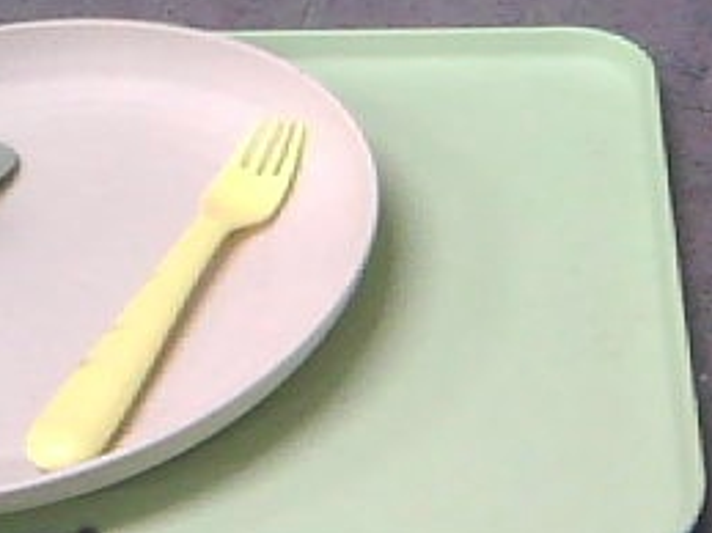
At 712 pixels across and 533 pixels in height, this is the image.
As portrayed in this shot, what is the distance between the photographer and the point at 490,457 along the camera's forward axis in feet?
1.234

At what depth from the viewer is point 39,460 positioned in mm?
392

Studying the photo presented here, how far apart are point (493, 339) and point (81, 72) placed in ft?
0.659

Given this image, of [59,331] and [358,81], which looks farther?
[358,81]

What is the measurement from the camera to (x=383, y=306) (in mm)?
429

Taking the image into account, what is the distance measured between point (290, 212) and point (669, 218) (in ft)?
0.426

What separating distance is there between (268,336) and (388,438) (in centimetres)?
5.9

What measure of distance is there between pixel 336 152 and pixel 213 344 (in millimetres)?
84

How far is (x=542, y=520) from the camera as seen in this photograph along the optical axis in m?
0.358

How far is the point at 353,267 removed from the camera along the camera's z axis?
15.78 inches

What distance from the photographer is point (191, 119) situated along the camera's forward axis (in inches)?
19.93

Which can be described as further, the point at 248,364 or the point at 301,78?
the point at 301,78

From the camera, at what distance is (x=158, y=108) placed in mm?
511

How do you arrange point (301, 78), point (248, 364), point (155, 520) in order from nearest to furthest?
point (155, 520)
point (248, 364)
point (301, 78)

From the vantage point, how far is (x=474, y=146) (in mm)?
491

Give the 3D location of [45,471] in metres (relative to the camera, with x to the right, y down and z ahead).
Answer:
(-0.087, 0.057, 0.390)

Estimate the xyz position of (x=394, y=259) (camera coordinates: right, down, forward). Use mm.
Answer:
(13, -2, 447)

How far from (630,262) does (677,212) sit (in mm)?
35

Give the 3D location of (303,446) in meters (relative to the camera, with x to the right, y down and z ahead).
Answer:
(-0.015, 0.051, 0.387)

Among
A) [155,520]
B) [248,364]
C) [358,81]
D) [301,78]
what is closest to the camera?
[155,520]

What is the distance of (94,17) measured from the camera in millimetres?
600

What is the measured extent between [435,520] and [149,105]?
22.0cm

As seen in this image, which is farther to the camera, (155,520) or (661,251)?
(661,251)
